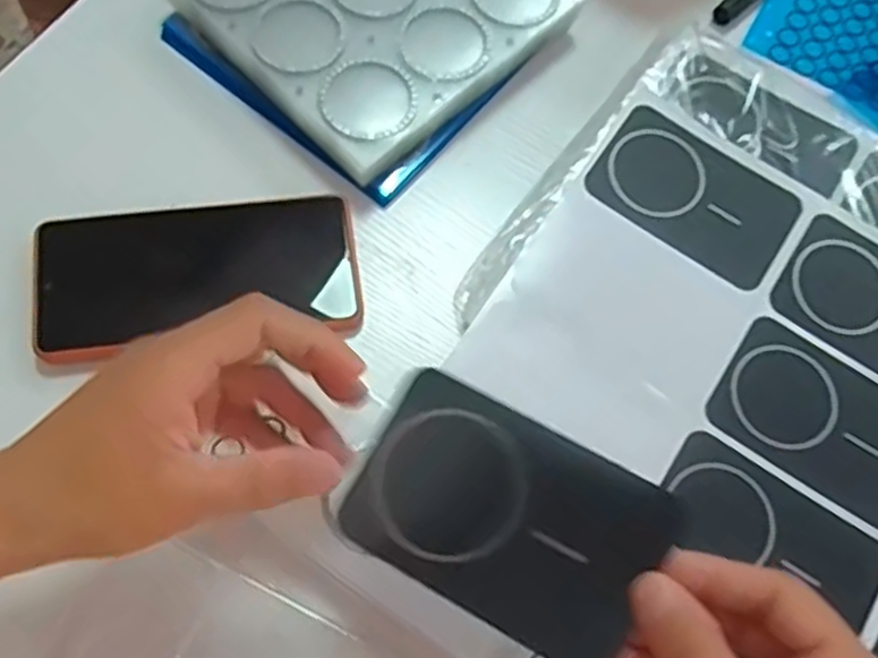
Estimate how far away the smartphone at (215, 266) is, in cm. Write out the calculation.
Opposite edges: (33, 296), (357, 259)
Actual size parallel to the image plane ≈ 17.0 cm
Size in the image = sqrt((357 - 33)^2 + (296 - 259)^2) = 326 px
Focal length ≈ 780 px
Depth = focal length * actual size / size in the image = 780 * 17.0 / 326 = 40.7 cm
